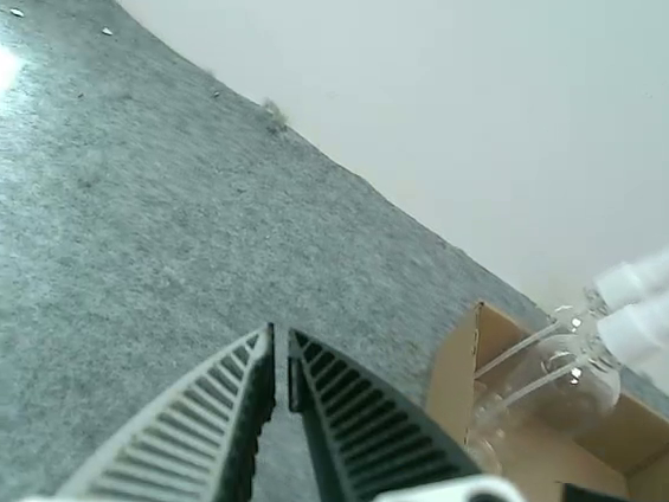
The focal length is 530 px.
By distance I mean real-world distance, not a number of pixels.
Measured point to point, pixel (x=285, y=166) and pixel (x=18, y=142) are 15.2 cm apart.
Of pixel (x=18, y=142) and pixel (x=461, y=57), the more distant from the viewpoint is pixel (x=461, y=57).
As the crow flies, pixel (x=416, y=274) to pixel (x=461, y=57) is 19.2 cm.
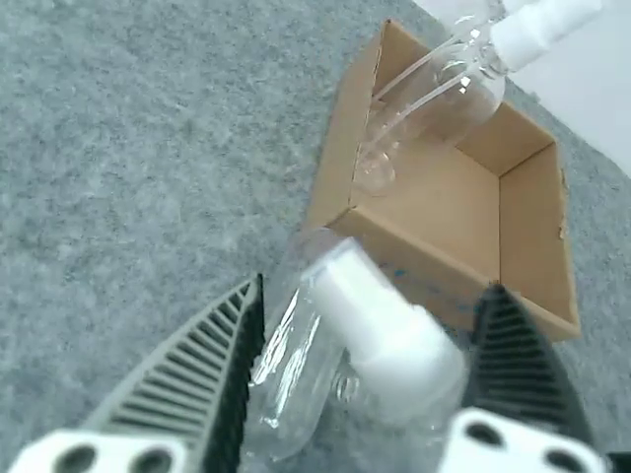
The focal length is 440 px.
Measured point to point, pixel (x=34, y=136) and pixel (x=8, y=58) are 3.9 cm apart.
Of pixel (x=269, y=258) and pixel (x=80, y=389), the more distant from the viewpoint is pixel (x=269, y=258).
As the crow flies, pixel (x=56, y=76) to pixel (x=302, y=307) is 14.7 cm.
